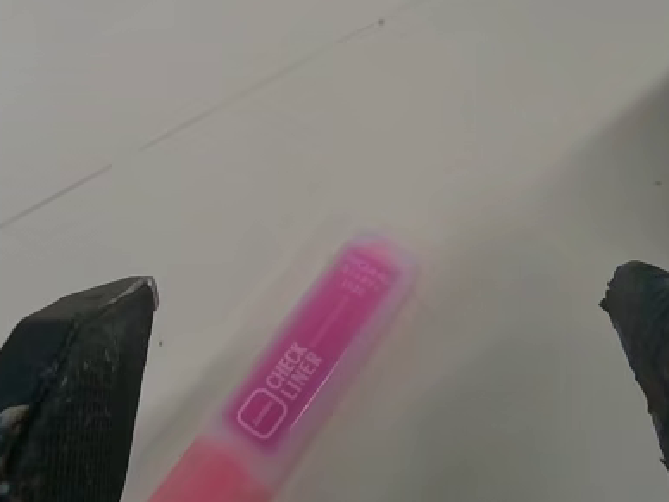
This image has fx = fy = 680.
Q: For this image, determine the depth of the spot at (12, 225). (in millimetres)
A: Approximately 237 mm.
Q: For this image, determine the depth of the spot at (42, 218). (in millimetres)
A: Approximately 236 mm.
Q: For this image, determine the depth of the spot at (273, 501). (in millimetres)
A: Approximately 183 mm.
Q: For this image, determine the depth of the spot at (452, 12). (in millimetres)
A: Approximately 254 mm.
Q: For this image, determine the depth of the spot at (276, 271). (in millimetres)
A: Approximately 213 mm.
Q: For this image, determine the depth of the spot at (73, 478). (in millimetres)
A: Approximately 69 mm.
